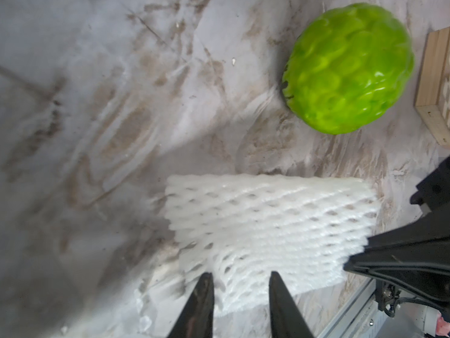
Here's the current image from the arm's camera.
My hand camera: how far up or down to the chessboard at (442, 89) from my aim?
Answer:
up 4.7 centimeters
Calculate the gripper-frame translation, excluding approach, that aligns the gripper with the smooth green fruit at (350, 65).
Answer:
right 5.7 centimeters; up 8.5 centimeters
Does the end effector need a leftward or rightward shift to align with the chessboard at (442, 89)?
Answer:
right
At what distance from the camera does the smooth green fruit at (350, 65) appear?
Answer:
10.9 centimeters
How much further along its pointing direction must the tool tip go to reach the level of the chessboard at (442, 89)?
Answer:
27.8 centimeters
